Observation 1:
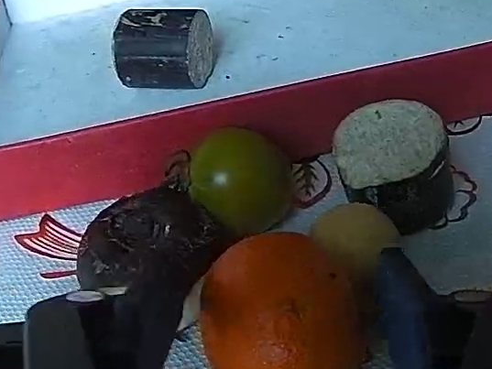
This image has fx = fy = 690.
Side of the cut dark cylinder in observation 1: left.
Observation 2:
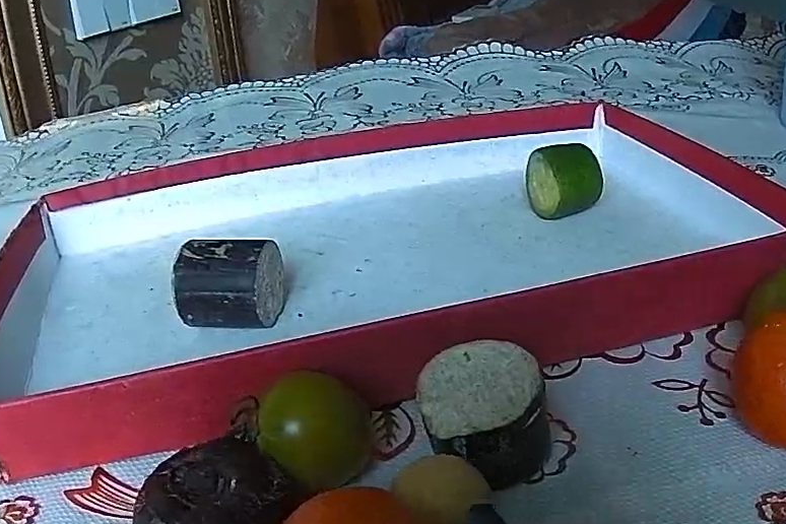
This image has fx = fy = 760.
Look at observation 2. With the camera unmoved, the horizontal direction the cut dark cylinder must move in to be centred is right.
